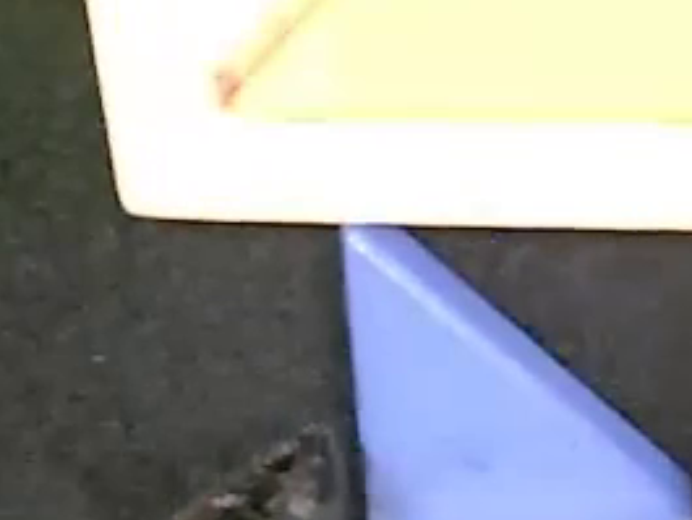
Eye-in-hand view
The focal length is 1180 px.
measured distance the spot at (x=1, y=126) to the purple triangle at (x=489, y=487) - 6.3 centimetres
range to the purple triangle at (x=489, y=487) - 13.0 centimetres
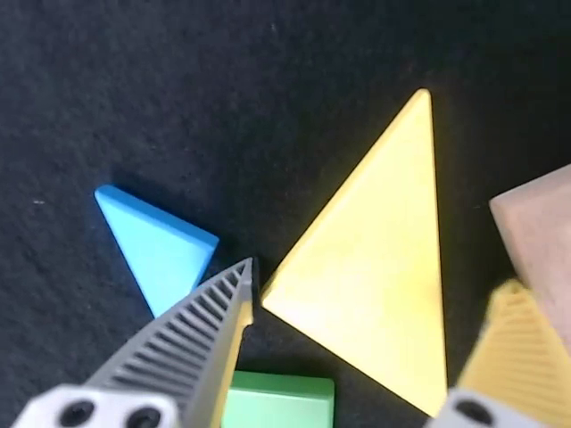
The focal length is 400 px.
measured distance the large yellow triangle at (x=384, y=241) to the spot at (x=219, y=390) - 5.5 centimetres
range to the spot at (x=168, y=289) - 11.3 centimetres
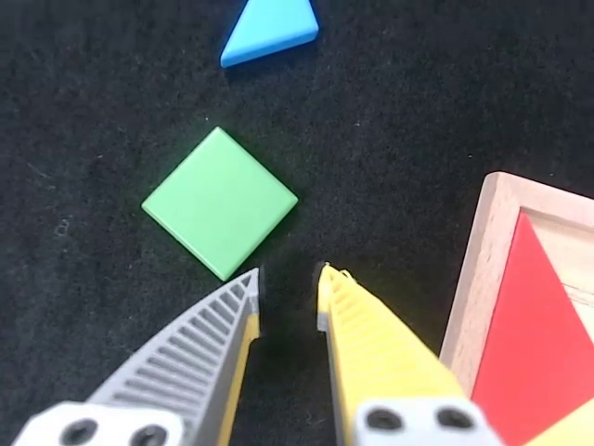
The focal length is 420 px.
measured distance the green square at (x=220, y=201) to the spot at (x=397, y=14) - 9.3 centimetres
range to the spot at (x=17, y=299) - 13.1 centimetres
